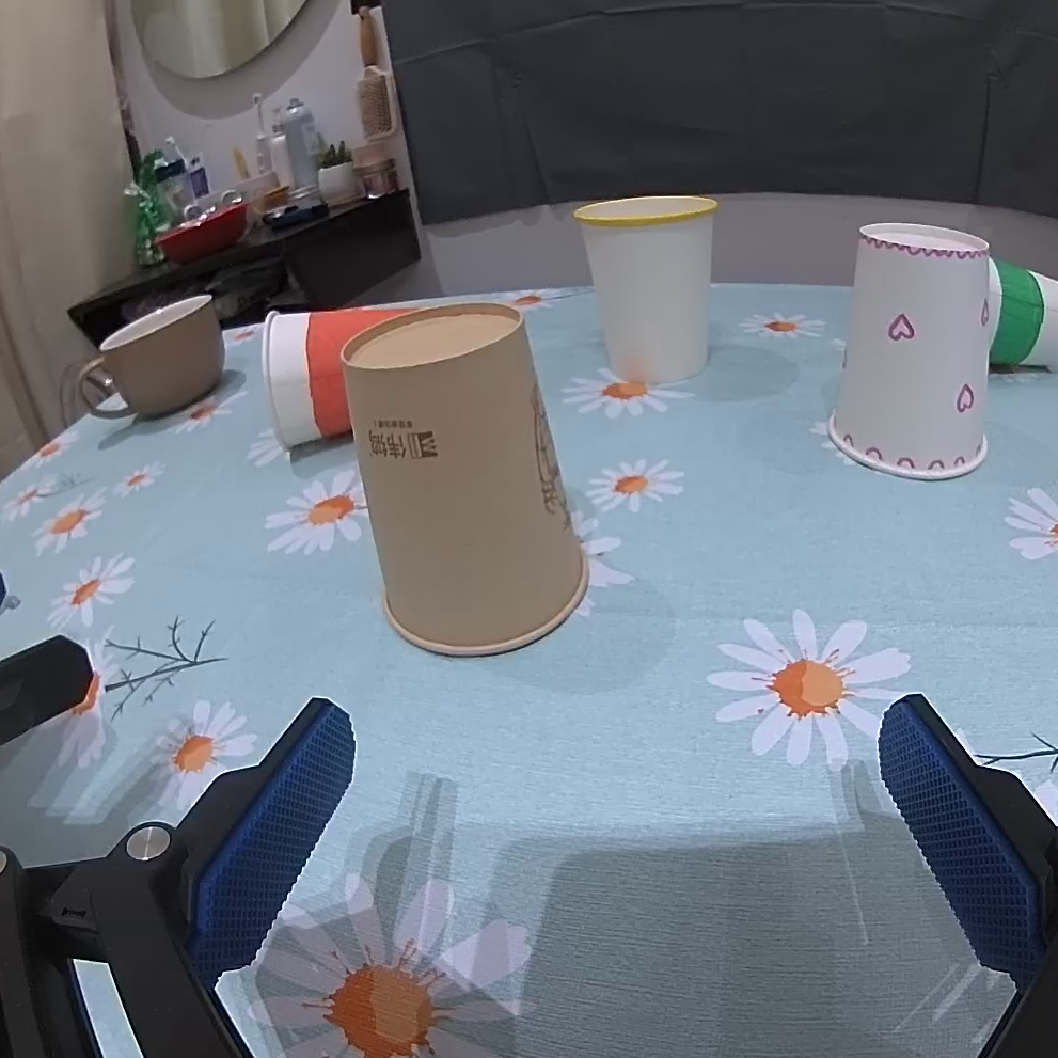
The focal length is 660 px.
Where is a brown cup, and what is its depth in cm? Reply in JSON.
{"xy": [472, 478], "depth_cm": 16.6}
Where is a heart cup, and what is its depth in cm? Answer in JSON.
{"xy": [920, 350], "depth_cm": 21.9}
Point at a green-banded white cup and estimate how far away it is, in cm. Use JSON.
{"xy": [1032, 324], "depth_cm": 29.2}
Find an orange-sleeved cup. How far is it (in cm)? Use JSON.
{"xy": [312, 377], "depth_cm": 28.7}
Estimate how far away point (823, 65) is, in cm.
73.3
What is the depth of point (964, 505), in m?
0.225
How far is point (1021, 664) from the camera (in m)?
0.160
